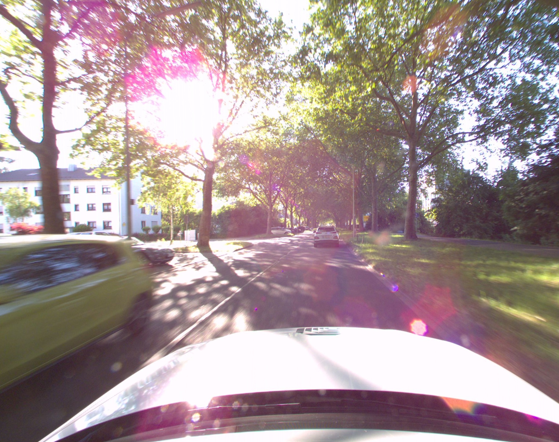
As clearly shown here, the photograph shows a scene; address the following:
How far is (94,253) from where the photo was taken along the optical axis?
4066 mm

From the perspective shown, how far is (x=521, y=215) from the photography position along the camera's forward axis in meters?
14.6

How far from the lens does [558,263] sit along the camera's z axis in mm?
5983

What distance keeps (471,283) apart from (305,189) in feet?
203

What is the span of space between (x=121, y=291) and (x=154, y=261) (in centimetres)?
85

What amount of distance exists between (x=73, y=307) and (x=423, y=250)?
40.4 feet

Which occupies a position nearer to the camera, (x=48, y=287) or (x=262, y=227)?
(x=48, y=287)

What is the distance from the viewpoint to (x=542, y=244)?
12.2m

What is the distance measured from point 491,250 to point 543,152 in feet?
21.8

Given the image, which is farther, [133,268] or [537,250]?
[537,250]

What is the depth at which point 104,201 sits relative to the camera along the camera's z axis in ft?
158

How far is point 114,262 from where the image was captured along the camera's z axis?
4001 mm

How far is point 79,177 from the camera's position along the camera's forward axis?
4802 cm

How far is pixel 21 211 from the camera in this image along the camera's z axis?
1243 inches

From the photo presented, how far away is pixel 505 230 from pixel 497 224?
131 centimetres

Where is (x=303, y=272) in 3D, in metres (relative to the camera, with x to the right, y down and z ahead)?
(0.83, 1.64, 8.79)

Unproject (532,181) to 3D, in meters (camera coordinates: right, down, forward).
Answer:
(14.36, -2.20, 13.77)

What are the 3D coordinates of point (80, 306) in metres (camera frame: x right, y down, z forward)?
(-2.14, 0.92, 3.30)

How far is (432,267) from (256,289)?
5.08 metres

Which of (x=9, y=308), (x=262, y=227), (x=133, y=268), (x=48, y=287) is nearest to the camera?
(x=9, y=308)

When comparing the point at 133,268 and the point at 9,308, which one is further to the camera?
the point at 133,268

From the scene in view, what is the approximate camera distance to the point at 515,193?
14.7m

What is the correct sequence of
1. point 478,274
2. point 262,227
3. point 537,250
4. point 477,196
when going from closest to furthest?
point 478,274, point 537,250, point 477,196, point 262,227
